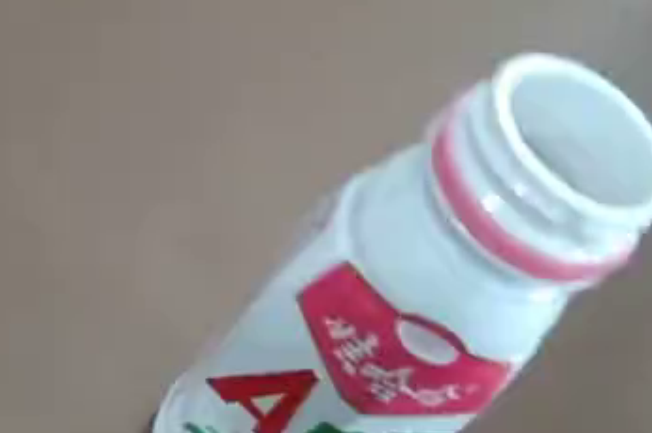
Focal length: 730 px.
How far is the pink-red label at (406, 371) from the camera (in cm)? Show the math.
Actual size: about 4.5 cm
Endpoints: (298, 302), (471, 412)
Size in pixels = sqrt((471 - 298)^2 + (412 - 302)^2) = 205 px
Distance from the camera = focal length * actual size / size in pixels = 730 * 4.5 / 205 = 16.0 cm
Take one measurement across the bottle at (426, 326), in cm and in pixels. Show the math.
Actual size: about 5.6 cm
Endpoints: (313, 218), (497, 393)
Size in pixels = sqrt((497 - 313)^2 + (393 - 218)^2) = 254 px
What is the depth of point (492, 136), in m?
0.129
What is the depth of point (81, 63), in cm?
35.0
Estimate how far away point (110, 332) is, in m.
0.287
